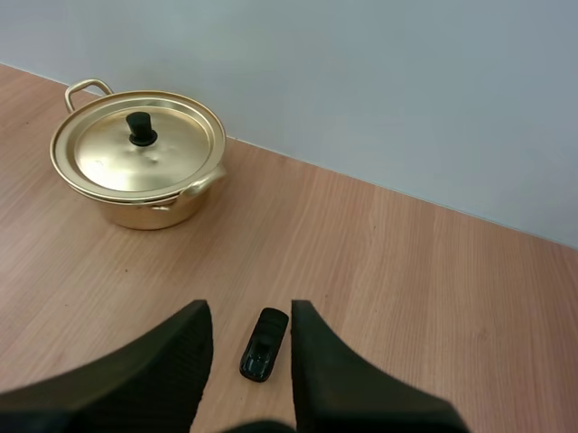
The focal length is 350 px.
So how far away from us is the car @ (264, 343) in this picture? 0.307 metres
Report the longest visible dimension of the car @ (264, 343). 0.065 metres
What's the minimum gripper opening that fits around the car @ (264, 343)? 0.027 metres
